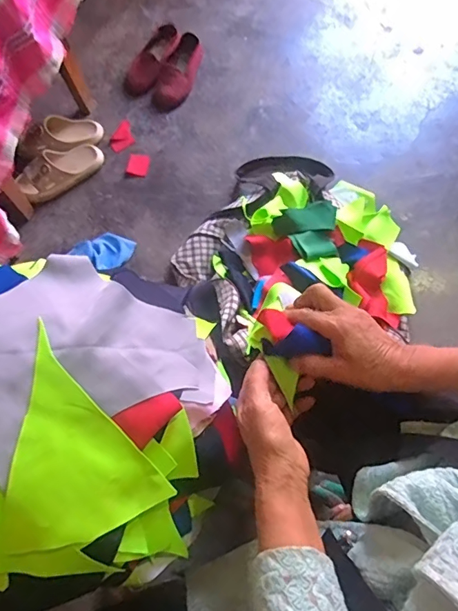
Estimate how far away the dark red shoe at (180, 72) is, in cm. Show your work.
Edge pixels: (194, 34), (163, 111)
Physical size parallel to the image plane: about 21.0 cm
Size in pixels = sqrt((194 - 163)^2 + (111 - 34)^2) = 83 px
Focal length: about 460 px
Depth = focal length * physical size / size in pixels = 460 * 21.0 / 83 = 116.4 cm
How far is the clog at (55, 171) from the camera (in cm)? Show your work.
Edge pixels: (22, 193), (96, 146)
Physical size parallel to the image plane: about 20.5 cm
Size in pixels = sqrt((96 - 22)^2 + (193 - 146)^2) = 88 px
Depth = focal length * physical size / size in pixels = 460 * 20.5 / 88 = 107.2 cm
